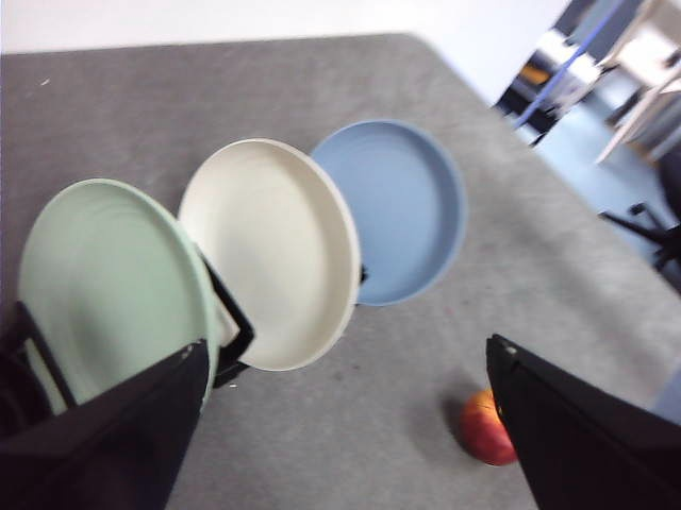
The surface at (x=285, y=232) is 11.5 cm above the work surface.
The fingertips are 33.3 cm off the work surface.
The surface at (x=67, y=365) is 4.3 cm above the work surface.
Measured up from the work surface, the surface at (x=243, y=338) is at 6.3 cm.
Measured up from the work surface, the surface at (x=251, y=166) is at 13.8 cm.
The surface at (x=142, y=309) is 9.8 cm above the work surface.
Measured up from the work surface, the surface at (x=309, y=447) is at 0.0 cm.
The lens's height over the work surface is 44.7 cm.
